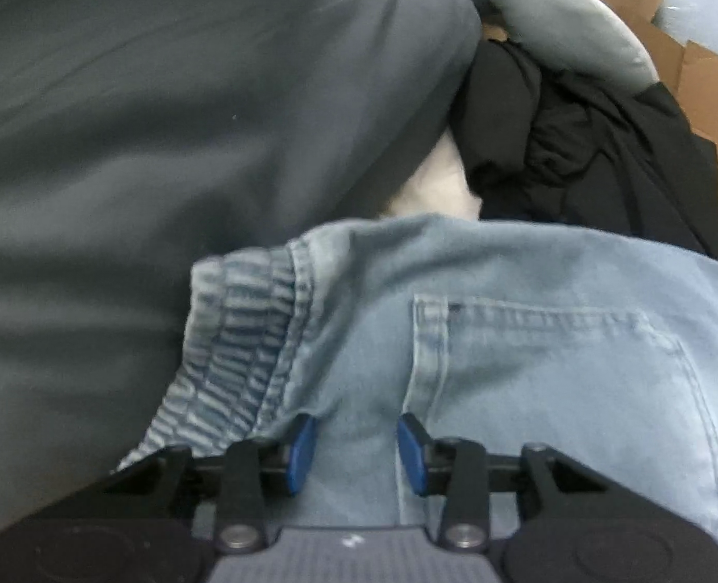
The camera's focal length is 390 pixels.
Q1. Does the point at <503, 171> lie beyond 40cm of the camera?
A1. No

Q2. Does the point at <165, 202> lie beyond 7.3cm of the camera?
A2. Yes

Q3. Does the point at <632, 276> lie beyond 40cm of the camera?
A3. No

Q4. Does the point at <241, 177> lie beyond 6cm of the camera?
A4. Yes

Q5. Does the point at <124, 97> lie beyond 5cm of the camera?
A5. Yes

